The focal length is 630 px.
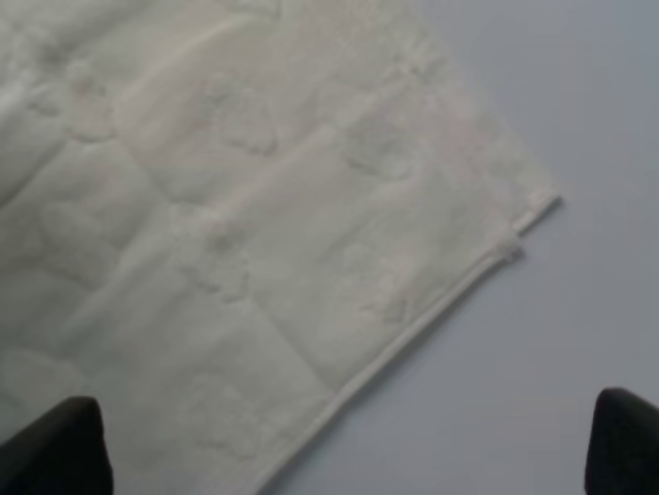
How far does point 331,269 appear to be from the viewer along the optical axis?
0.276 metres

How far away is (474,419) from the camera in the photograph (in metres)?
0.289

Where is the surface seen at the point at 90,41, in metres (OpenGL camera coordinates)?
(-0.099, 0.085, -0.260)

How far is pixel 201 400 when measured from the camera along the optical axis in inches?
10.39

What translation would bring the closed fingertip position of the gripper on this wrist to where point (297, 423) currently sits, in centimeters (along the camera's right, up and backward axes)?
(-1.8, -4.5, -15.2)

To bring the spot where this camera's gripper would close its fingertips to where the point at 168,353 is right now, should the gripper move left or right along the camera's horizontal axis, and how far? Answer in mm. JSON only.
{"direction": "left", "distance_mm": 71}

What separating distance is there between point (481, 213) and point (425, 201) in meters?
0.027

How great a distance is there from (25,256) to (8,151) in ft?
0.139

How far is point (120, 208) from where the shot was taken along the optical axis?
260mm

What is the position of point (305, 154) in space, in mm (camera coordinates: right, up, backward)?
(-12, 42, -275)

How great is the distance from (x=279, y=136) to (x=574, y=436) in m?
0.195

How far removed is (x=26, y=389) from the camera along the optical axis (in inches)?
9.88

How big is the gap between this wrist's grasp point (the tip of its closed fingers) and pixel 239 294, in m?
0.154

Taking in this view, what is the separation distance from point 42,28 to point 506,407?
258mm

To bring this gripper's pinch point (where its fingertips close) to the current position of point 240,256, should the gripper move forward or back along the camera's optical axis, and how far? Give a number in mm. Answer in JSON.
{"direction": "forward", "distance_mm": 148}

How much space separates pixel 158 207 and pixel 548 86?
0.612 feet

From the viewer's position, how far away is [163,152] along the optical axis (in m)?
0.264

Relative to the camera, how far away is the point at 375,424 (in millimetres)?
281

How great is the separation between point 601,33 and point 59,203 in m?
0.257

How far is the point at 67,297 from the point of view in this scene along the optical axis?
0.838ft

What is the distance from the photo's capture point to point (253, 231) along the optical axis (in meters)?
0.270

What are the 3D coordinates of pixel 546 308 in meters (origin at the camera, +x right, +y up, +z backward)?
(0.100, -0.027, -0.295)
